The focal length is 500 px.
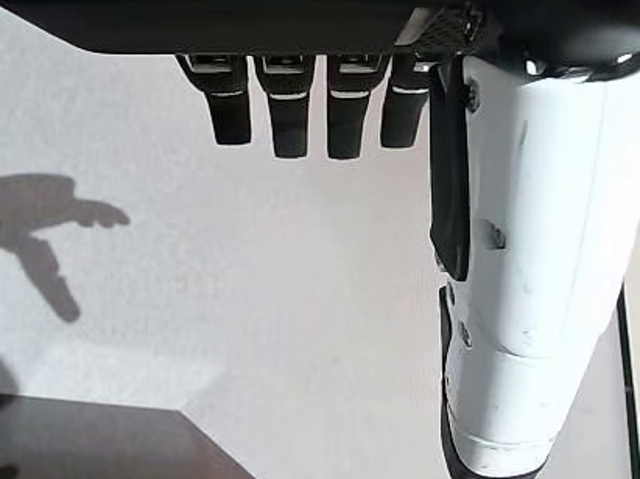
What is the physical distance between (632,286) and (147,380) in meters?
1.43

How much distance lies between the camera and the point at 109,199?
0.58 meters

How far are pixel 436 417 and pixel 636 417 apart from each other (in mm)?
881

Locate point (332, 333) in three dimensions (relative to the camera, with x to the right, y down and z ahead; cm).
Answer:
(1.9, 14.1, 78.3)

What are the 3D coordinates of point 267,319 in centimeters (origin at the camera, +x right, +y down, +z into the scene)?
(-7.3, 10.8, 70.7)

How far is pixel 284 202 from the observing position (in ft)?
2.44

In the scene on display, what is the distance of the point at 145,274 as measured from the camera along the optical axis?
601 millimetres

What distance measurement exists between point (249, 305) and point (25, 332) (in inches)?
10.35

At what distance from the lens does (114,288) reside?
0.58m

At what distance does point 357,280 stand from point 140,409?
1.236ft

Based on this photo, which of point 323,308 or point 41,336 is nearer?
point 41,336

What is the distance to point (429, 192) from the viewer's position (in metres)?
0.98

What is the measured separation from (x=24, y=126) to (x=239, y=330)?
1.145ft

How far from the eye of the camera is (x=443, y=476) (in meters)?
0.93

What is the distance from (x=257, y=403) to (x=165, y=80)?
439mm

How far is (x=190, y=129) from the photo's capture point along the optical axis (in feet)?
2.15

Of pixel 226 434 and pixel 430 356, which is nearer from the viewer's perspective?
pixel 226 434

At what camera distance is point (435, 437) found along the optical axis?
923 millimetres

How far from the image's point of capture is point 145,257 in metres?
0.60

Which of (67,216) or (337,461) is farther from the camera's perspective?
(337,461)

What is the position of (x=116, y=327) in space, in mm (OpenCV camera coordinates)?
(-226, 96, 576)
